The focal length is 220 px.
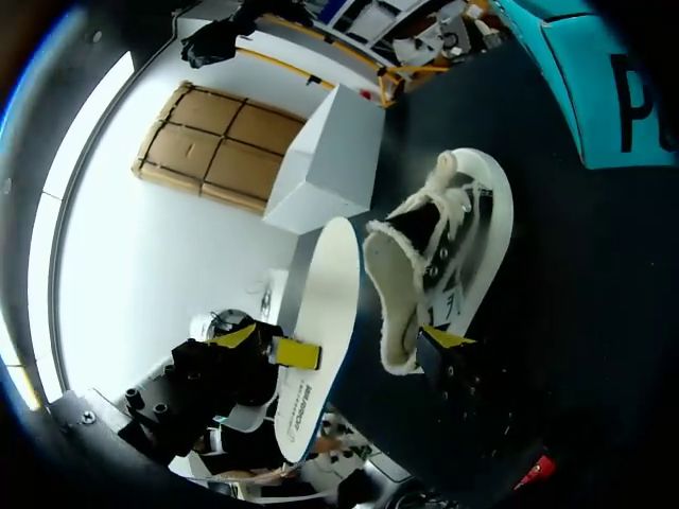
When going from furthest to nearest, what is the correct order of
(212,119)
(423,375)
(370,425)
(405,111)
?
(212,119) → (405,111) → (370,425) → (423,375)

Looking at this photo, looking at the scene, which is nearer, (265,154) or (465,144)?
(465,144)

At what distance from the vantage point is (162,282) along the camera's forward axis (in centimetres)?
112.4

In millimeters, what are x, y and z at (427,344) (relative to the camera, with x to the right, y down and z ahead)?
(40, 43, 93)

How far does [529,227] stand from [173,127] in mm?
1816

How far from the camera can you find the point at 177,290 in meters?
1.177

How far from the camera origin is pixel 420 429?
0.190m

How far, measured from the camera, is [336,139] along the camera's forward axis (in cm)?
40.0

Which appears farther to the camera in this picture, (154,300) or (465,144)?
(154,300)

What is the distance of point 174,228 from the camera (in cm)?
118.0

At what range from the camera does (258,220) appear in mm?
1455

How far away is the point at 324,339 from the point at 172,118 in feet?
5.832

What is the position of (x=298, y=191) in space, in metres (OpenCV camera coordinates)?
(-0.081, -0.115, 0.410)

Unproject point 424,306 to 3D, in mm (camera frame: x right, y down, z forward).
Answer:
(64, 42, 159)

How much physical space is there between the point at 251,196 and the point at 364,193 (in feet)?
3.669

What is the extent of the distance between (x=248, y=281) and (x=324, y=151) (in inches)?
49.54

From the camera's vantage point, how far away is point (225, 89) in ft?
4.159

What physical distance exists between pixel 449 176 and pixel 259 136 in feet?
5.026

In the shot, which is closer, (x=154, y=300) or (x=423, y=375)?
(x=423, y=375)

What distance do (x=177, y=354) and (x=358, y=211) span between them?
0.421 m

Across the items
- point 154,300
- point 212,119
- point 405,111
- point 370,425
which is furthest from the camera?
point 212,119

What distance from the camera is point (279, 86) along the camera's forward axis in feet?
4.754

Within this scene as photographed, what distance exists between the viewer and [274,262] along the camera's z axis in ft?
4.937
